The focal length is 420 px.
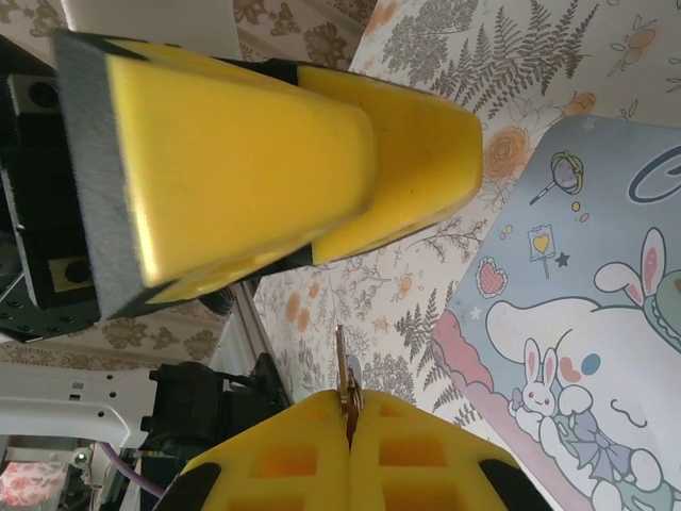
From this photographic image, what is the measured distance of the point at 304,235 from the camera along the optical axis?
63 mm

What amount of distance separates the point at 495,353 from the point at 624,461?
0.191ft

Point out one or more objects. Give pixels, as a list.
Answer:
- key (341, 367)

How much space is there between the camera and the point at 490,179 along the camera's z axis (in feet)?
1.006

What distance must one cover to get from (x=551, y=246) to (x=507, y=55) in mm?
226

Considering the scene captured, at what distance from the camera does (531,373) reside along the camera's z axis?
160 millimetres

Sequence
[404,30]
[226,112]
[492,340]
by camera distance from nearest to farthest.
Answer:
[226,112], [492,340], [404,30]

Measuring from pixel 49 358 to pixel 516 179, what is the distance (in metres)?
0.717

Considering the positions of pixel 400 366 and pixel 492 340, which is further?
pixel 400 366

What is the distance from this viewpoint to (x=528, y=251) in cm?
17.5

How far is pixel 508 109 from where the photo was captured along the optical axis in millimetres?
309

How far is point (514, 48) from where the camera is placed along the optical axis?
1.049 ft

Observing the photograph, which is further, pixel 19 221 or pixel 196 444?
pixel 196 444

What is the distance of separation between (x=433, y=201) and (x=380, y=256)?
314 mm

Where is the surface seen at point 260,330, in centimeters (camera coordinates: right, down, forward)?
(-12.3, 11.1, 61.1)

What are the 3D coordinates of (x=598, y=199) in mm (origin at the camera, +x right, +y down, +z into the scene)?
(96, -21, 155)

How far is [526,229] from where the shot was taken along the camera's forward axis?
0.179 meters

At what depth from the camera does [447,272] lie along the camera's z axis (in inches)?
12.56
